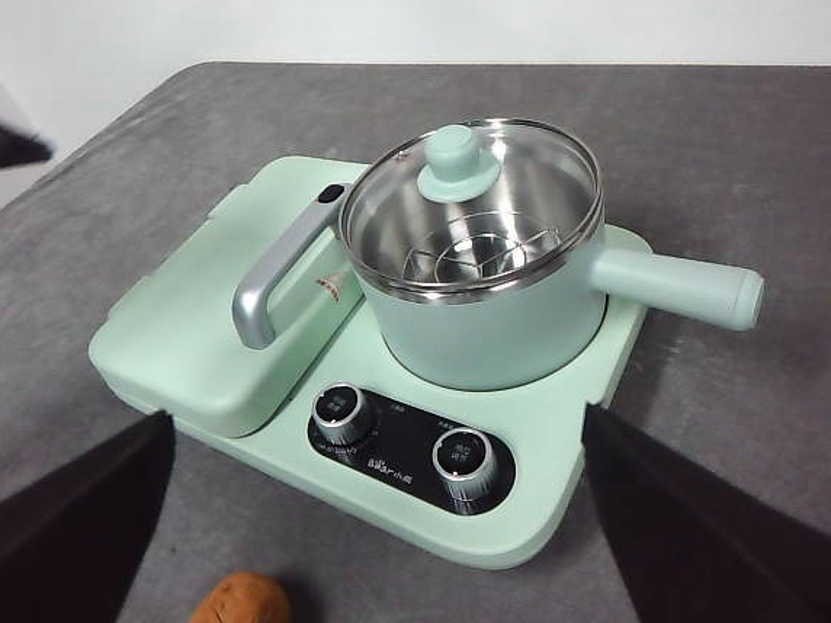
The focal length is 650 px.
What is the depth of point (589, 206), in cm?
37.2
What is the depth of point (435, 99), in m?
0.79
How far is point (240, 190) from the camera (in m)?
0.59
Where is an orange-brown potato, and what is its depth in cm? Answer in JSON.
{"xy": [244, 597], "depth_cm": 35.8}
